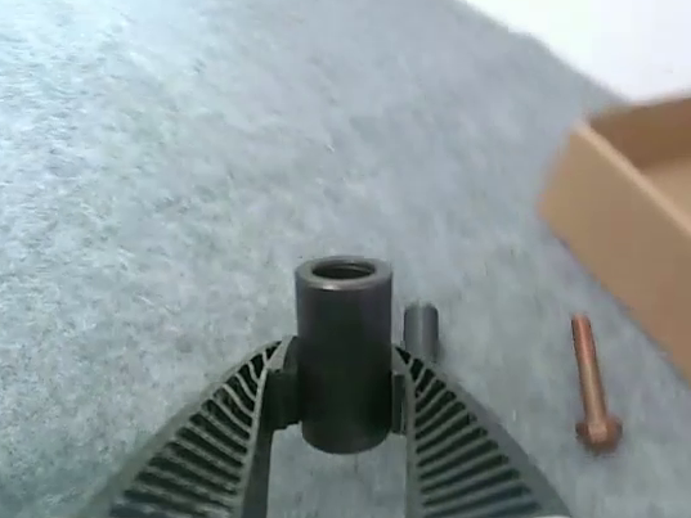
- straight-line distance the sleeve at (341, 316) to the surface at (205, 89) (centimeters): 34.2
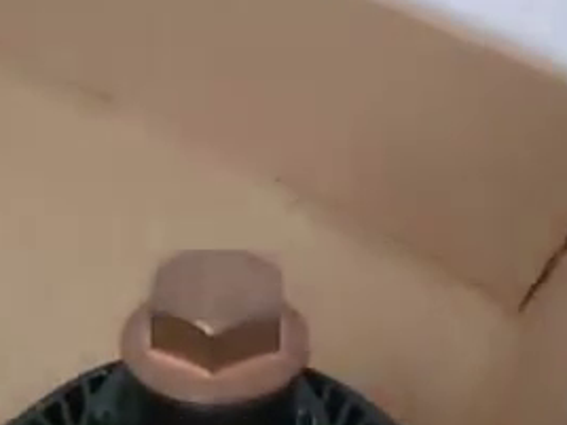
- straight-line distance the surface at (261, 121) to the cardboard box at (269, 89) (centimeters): 1.0
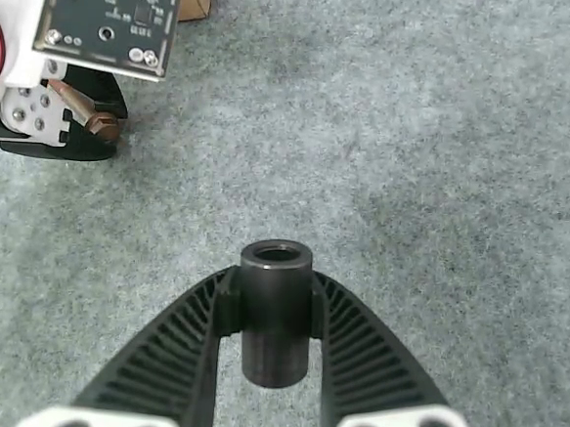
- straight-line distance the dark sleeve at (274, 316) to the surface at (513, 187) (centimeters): 15.7
